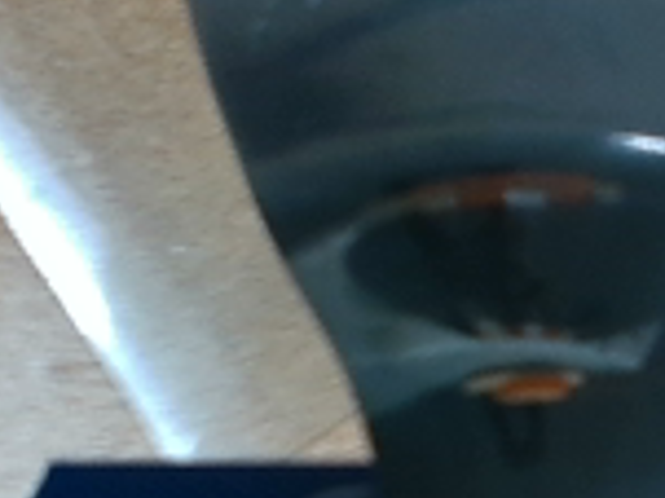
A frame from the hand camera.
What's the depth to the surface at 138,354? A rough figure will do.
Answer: 36 centimeters.
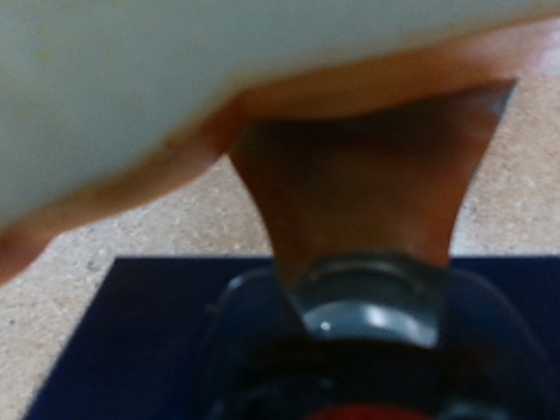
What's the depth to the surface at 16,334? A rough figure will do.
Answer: 23 centimeters.
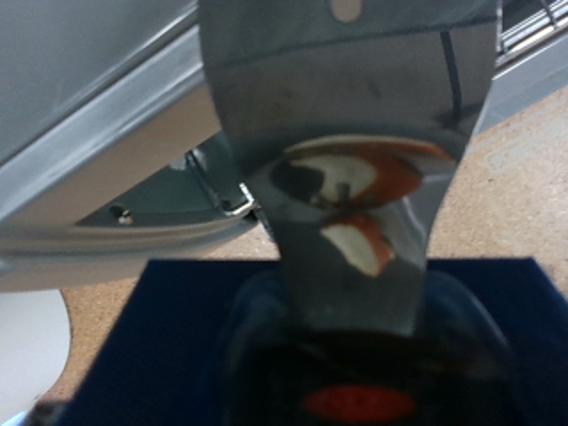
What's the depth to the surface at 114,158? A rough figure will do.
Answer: 12 centimeters.
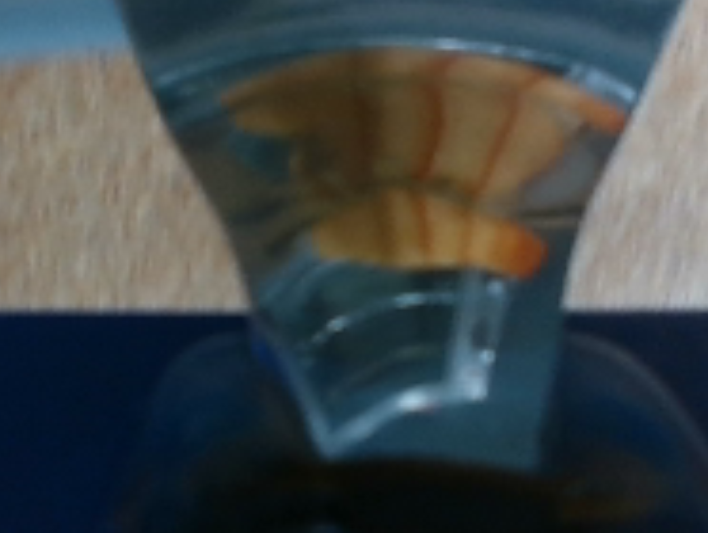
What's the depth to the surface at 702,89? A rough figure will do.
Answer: 17 centimeters.
